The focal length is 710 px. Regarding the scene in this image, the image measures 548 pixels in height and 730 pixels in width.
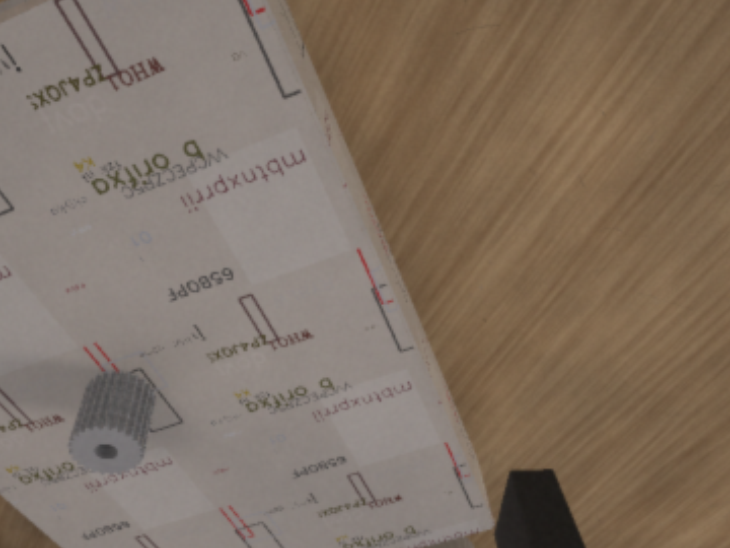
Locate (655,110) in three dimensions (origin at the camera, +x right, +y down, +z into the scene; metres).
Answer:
(0.087, -0.048, 0.218)

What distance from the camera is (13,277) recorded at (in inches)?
7.52

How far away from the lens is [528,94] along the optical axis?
0.21 metres

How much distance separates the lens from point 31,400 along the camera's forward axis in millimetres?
218

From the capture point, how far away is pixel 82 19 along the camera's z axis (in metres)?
0.15

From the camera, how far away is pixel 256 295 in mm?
202

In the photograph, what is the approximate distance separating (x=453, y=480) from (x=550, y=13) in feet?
0.52

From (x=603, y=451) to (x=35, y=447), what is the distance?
0.23m

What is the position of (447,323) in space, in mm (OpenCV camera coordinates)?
(30, 18, 260)

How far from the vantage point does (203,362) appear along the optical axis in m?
0.21

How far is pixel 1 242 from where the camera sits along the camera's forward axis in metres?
0.18

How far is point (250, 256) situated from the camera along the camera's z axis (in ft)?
0.64
